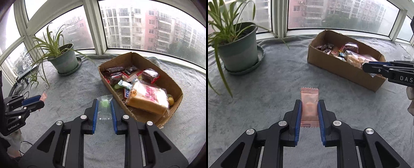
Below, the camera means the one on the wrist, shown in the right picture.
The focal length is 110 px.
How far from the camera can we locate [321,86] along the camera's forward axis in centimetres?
28.9

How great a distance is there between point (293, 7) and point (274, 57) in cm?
23.3

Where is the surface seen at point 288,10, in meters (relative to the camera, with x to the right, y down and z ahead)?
(-0.093, -0.302, 0.362)

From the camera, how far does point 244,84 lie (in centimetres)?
25.5

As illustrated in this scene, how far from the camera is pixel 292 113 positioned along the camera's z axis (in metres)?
0.092

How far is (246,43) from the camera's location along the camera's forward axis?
0.220m

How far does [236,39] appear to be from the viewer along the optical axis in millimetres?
222

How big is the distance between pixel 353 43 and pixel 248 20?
0.440 meters

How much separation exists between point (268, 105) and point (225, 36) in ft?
0.687

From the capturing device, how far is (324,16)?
434 millimetres

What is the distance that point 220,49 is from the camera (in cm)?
18.3

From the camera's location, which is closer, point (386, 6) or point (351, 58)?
point (351, 58)

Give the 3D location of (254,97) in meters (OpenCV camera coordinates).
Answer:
(-0.140, 0.035, 0.239)

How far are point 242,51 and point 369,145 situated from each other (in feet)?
0.984

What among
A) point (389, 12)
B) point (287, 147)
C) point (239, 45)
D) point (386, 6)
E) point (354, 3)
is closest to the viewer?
point (287, 147)

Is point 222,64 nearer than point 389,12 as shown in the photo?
Yes

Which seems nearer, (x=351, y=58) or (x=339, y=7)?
(x=351, y=58)

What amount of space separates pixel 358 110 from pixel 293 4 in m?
0.450

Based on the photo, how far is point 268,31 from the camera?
405 mm

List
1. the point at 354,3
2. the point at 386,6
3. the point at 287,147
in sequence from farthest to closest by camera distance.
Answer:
1. the point at 386,6
2. the point at 354,3
3. the point at 287,147

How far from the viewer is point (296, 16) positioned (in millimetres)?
397

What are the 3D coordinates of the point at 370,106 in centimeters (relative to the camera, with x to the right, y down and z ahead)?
(16.7, 6.5, 26.5)

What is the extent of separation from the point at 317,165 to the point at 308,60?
0.289 metres
